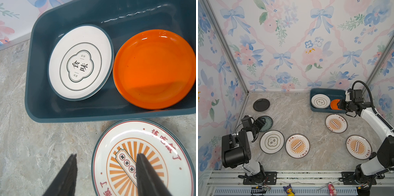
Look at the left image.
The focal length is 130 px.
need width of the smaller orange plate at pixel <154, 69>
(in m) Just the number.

0.151

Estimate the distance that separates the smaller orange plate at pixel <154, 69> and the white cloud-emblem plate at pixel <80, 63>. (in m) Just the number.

0.170

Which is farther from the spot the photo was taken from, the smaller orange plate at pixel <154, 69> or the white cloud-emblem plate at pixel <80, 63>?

white cloud-emblem plate

